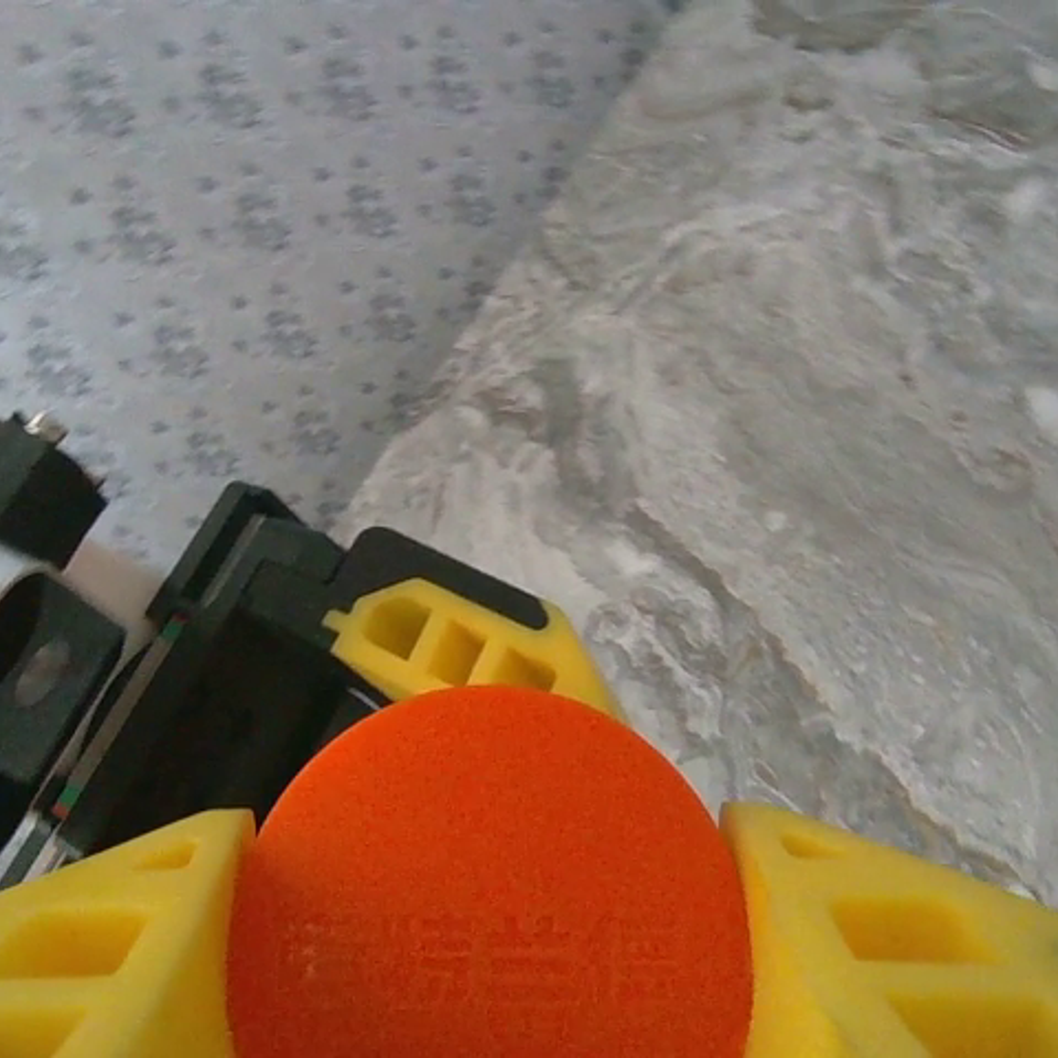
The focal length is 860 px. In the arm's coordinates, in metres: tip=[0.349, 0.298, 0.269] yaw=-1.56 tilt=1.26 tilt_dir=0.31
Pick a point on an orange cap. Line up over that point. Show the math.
Orange cap: at (488, 876)
Going straight down, the gripper lands at: (484, 855)
Error right in the image ≈ 0.011 m
Error up in the image ≈ -0.007 m
Image right, in the arm's axes = (cos(yaw), sin(yaw)) = (cos(-1.56), sin(-1.56)) = (0.011, -1.000)
Image up, in the arm's axes = (-sin(yaw), cos(yaw)) = (1.000, 0.011)
Move = error right · image right + error up · image up = 0.011 · (0.011, -1.000) + (-0.007) · (1.000, 0.011) = (-0.007, -0.011) m
Target = tip + move = (0.349, 0.298) + (-0.007, -0.011) = (0.342, 0.287) m
Distance to move = √((-0.007)² + (-0.011)²) = 0.013 m
Lined up already (within 0.02 m)? 0.013 < 0.02, so yes
